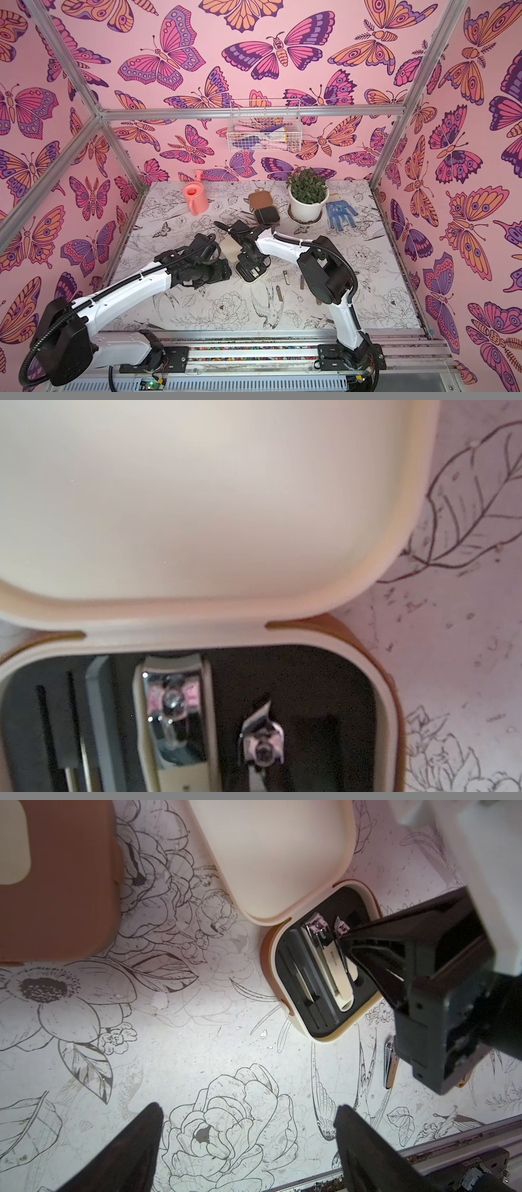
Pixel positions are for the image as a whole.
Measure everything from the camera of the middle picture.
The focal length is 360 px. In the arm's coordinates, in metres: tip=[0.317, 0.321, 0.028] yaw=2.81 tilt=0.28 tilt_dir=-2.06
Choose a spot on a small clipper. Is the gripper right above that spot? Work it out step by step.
Small clipper: at (262, 741)
Where the gripper would land: (257, 746)
Gap right in the image ~ 0.000 m
Gap up in the image ~ 0.012 m
Image right, in the arm's axes = (cos(yaw), sin(yaw)) = (cos(2.81), sin(2.81)) = (-0.946, 0.326)
Image up, in the arm's axes = (-sin(yaw), cos(yaw)) = (-0.326, -0.946)
Move = gap right * image right + gap up * image up = 0.000 * (-0.946, 0.326) + 0.012 * (-0.326, -0.946) = (-0.004, -0.011) m
Goal = tip + move = (0.317, 0.321) + (-0.004, -0.011) = (0.313, 0.310) m
Distance to move = sqrt((-0.004)**2 + (-0.011)**2) = 0.012 m
Lined up (within 0.02 m)? 0.012 < 0.02, so yes
